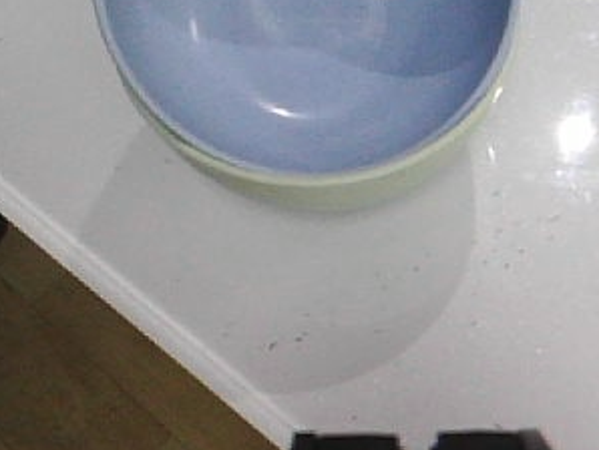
(1) I need to know: is the surface at [175, 141] nearer the camera than the surface at [51, 336] is?
A) Yes
B) No
Solution: A) Yes
(2) How far away does the surface at [256, 258] sit from the point where this was shot?
A) 35.6 cm
B) 72.0 cm
Solution: A) 35.6 cm
(3) Estimate the true distance between the surface at [256, 258] and the surface at [224, 177].
A) 2.6 cm
B) 4.9 cm
C) 9.2 cm
D) 17.3 cm
Solution: B) 4.9 cm
(4) The surface at [288, 175] is how far from the camera?
A) 43.4 cm
B) 30.4 cm
Solution: B) 30.4 cm
(5) I'm checking: the surface at [348, 153] further than 20 cm from the camera?
A) No
B) Yes
Solution: B) Yes
